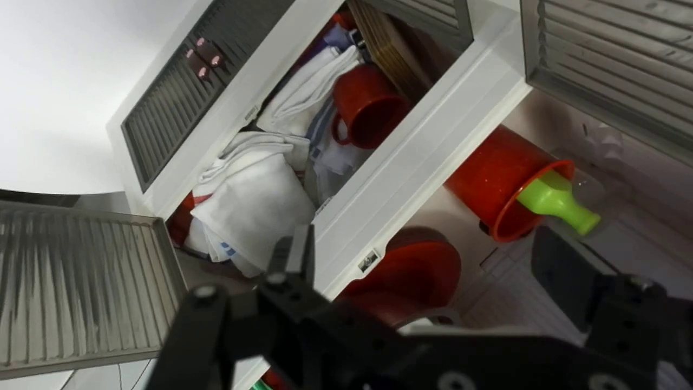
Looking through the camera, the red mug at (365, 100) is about 50.2 cm away.
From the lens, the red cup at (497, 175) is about 34.3 cm away.
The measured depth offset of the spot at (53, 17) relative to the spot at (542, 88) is 32.1 cm.
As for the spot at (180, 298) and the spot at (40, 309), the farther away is the spot at (180, 298).
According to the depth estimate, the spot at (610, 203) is 44.1 cm from the camera.
